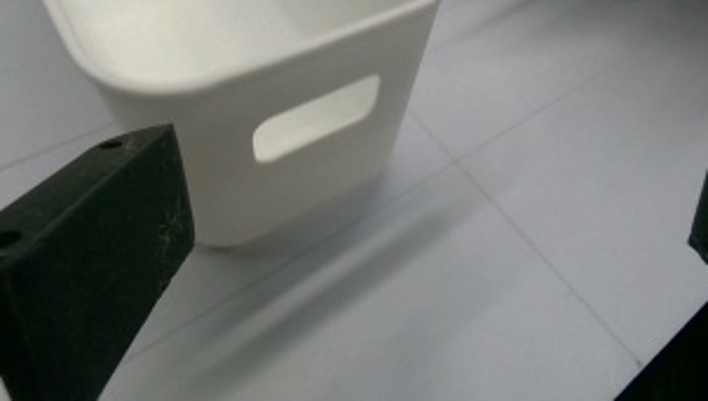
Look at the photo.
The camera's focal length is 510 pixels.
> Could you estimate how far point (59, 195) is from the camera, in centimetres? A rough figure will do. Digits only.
7
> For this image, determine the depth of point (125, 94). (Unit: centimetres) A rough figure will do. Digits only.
11
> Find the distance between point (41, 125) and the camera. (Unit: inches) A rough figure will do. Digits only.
8
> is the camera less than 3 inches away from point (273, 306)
no
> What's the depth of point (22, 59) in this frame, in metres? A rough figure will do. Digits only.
0.23
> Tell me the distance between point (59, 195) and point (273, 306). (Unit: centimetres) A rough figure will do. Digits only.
12
